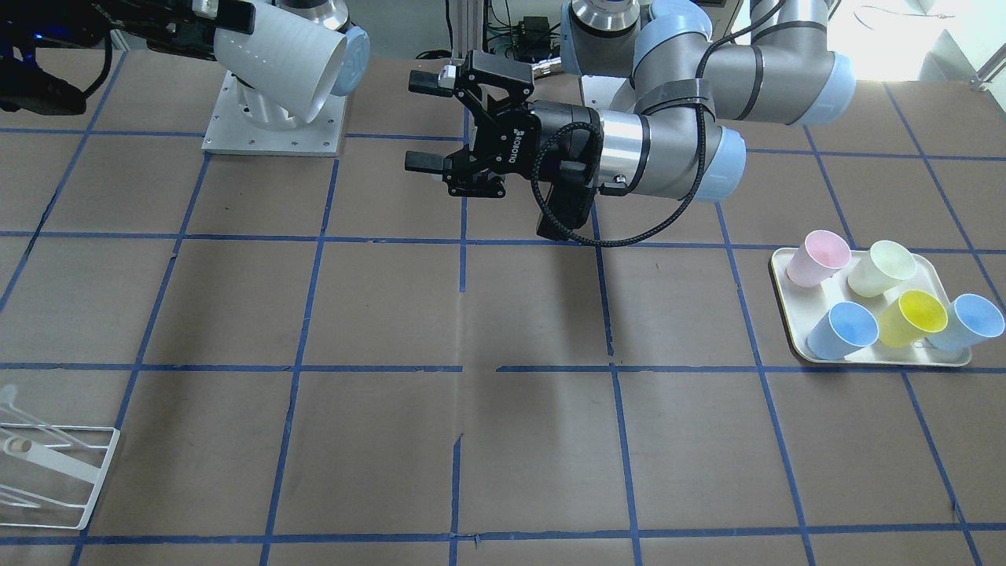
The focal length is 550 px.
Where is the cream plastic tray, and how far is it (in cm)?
(828, 322), 84.3 cm
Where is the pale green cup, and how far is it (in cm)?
(887, 263), 93.1 cm
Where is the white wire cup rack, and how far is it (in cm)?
(46, 458), 65.2 cm
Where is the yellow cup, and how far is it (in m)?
(916, 314), 0.884 m
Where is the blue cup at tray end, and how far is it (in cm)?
(972, 317), 87.9 cm
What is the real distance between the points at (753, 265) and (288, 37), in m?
0.837
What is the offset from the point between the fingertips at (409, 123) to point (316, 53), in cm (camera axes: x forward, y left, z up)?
-8.1, 5.9, 3.0
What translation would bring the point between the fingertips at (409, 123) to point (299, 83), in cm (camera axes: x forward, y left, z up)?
-7.7, 7.3, 0.8
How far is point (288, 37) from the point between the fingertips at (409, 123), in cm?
12.3
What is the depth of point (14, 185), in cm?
98.8
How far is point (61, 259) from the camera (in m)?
0.912
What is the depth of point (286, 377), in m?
0.831
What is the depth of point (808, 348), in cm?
88.4
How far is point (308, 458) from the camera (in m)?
0.775
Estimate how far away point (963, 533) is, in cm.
76.6
